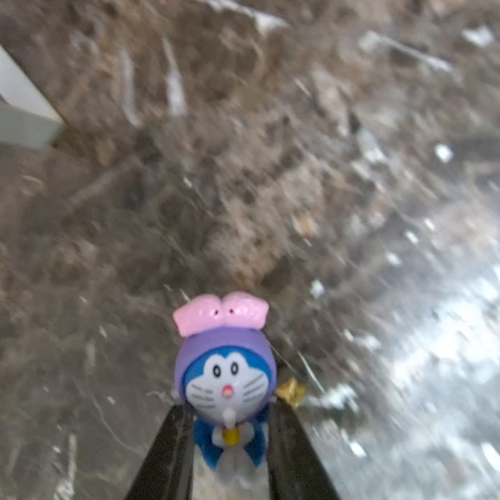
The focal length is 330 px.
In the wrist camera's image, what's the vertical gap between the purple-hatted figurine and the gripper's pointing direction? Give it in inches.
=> 0.8 up
